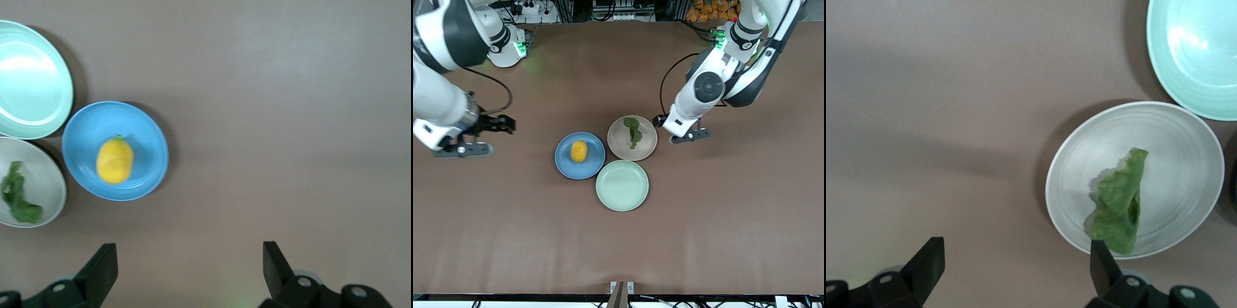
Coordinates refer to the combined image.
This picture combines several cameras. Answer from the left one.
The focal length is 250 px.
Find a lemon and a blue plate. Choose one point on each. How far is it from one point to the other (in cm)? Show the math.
Lemon: pixel (115, 160), depth ≈ 43.1 cm
Blue plate: pixel (146, 138), depth ≈ 47.0 cm
Difference in the image plane ≈ 6.0 cm
Depth difference = 47.0 - 43.1 = 3.9 cm
Straight-line distance = √(difference in the image plane² + depth difference²) = √(6.0² + 3.9²) = 7.2 cm
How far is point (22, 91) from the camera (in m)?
0.448
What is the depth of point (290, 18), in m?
0.413
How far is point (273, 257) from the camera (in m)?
0.128
